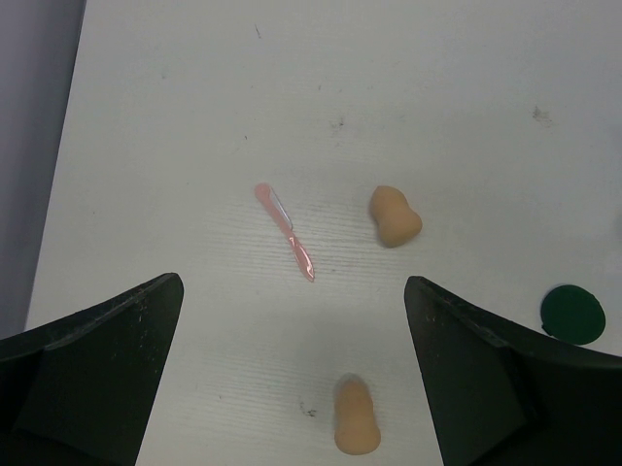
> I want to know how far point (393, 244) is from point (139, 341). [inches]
approximately 10.3 in
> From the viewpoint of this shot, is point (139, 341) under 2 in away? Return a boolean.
false
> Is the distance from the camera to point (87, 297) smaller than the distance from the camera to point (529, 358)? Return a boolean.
false
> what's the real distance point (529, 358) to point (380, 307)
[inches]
approximately 11.1 in
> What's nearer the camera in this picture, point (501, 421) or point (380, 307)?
point (501, 421)
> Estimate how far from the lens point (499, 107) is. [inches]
approximately 14.4 in
